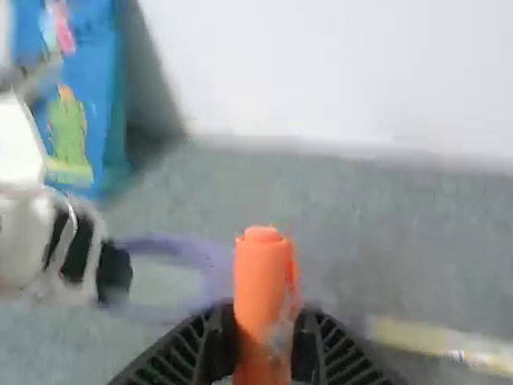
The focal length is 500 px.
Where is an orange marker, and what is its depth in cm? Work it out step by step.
Position in the image: (268, 299)
Opposite edges: (238, 359), (290, 359)
Size in pixels = 290 - 238 = 52 px
Actual size ≈ 1.4 cm
Depth = focal length · actual size / size in pixels = 500 · 1.4 / 52 = 13.5 cm
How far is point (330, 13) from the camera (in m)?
0.53
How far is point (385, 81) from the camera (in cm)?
55.2
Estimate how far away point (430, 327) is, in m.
0.43
